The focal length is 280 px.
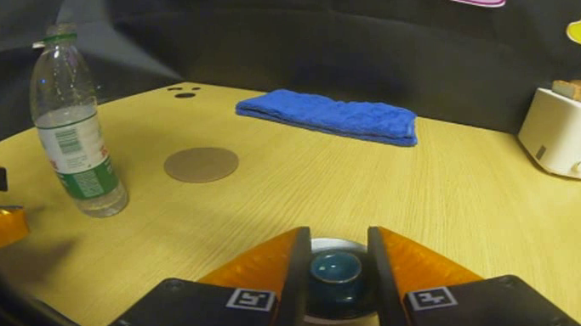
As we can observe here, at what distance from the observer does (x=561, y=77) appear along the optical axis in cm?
35.1

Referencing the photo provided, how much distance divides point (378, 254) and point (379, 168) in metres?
0.294

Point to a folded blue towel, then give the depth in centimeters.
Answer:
(329, 117), 52.9 centimeters

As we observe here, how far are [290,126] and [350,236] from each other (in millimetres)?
334

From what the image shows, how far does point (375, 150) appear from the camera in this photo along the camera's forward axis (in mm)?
445

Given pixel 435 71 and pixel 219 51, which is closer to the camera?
pixel 435 71

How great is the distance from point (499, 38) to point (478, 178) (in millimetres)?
349

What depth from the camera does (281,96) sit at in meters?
0.638

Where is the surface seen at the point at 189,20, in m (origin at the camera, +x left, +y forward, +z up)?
(0.317, 0.656, 0.452)

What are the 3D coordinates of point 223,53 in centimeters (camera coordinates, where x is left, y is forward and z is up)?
(20.1, 69.5, 34.2)

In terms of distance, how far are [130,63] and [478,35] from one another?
1082 mm

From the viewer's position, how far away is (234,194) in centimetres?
32.4

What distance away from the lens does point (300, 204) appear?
1.018 feet

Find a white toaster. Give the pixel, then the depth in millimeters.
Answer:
(567, 132), 286 millimeters

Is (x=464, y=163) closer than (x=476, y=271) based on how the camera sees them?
No

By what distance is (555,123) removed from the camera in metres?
0.326

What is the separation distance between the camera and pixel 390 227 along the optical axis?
0.269 m

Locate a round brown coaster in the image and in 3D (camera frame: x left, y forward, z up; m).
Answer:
(202, 164), at (0.129, 0.382, -0.004)

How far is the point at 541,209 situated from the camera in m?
0.260

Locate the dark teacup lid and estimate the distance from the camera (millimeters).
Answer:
(336, 268), 117 millimeters

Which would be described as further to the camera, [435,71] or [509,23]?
[435,71]
